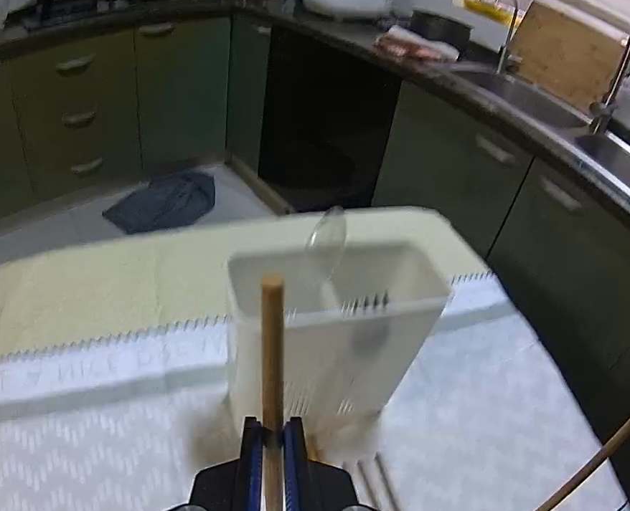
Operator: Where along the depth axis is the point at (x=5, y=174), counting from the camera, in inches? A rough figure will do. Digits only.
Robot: 53
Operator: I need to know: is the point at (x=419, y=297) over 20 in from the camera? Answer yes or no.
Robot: No.
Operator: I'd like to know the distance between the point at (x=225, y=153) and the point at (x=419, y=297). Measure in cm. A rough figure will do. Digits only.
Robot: 183
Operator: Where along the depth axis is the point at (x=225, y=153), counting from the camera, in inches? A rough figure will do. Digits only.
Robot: 79
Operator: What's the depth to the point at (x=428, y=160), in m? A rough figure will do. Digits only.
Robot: 1.09
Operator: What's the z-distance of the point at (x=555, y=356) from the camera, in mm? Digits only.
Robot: 916
